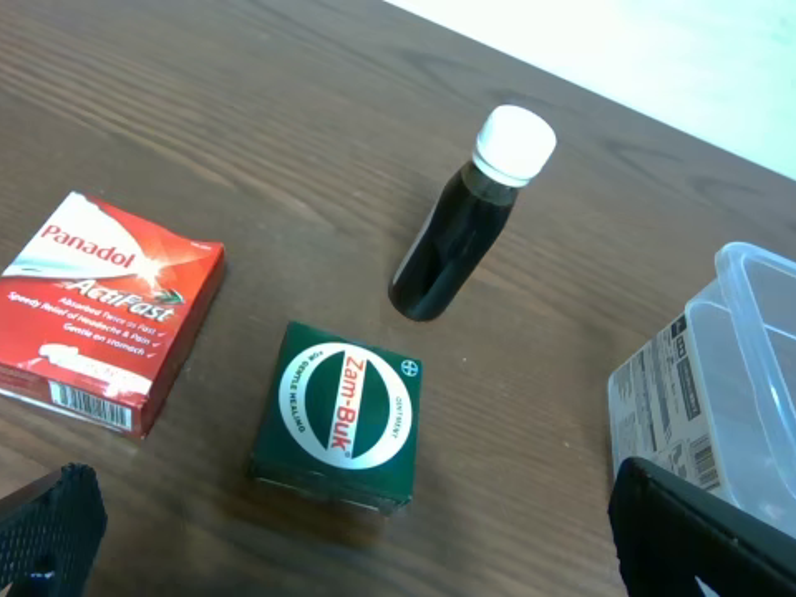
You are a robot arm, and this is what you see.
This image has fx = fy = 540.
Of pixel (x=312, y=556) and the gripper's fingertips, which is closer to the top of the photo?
The gripper's fingertips are nearer the top of the photo than pixel (x=312, y=556).
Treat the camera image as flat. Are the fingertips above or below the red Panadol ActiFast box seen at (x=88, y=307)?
In the camera image, the fingertips are below the red Panadol ActiFast box seen at (x=88, y=307).
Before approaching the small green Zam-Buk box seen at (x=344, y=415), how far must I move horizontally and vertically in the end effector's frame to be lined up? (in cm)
The gripper should go 0.1 cm right and 6.3 cm down.
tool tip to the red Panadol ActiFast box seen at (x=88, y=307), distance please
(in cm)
It measures 14.8 cm.
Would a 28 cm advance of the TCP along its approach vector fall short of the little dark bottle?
no
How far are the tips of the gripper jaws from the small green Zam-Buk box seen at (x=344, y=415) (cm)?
11.9 cm.
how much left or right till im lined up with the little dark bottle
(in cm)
About 5.1 cm right, I think.
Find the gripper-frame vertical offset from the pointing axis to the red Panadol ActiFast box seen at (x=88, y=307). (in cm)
It's 2.0 cm down.
